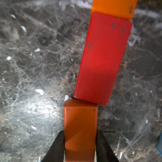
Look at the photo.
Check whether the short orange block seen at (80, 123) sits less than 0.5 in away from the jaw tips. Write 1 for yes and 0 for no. 0
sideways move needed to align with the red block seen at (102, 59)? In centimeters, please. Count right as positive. +1.7
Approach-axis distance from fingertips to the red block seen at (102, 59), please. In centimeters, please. 0.6
